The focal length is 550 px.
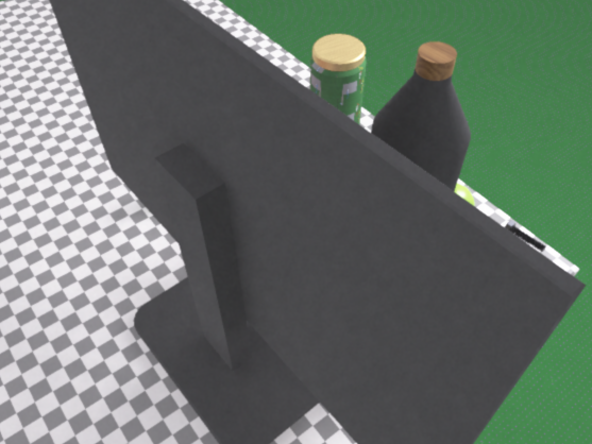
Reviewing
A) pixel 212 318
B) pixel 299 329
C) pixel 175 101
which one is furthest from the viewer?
pixel 212 318

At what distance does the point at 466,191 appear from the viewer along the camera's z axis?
2.272 ft

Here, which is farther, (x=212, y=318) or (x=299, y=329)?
(x=212, y=318)

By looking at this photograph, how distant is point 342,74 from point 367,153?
1.758 feet

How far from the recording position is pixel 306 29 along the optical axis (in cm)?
254.0

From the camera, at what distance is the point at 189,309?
63.8 cm

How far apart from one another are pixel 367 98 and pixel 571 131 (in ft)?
2.520

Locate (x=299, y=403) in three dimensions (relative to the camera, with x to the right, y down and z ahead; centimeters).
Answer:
(0.3, 18.6, 56.4)

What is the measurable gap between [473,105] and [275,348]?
1.893m

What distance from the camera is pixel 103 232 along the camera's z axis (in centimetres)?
72.8

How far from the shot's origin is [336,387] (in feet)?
1.413

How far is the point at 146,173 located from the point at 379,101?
1.755 meters

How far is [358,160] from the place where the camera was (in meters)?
0.250

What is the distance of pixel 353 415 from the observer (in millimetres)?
433

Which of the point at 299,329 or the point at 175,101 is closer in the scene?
the point at 175,101

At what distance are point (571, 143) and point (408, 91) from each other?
5.949 feet

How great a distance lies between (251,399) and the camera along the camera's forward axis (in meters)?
0.567

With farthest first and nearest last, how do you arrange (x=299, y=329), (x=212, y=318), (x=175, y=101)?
(x=212, y=318), (x=299, y=329), (x=175, y=101)

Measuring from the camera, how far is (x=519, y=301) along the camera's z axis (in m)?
0.212

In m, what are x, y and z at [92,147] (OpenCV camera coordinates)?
(-0.306, -0.113, 0.836)

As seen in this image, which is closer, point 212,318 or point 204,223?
point 204,223

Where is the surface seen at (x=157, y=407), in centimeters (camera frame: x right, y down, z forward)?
(-14.4, 19.4, 57.2)

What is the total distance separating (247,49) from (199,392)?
39.8 centimetres
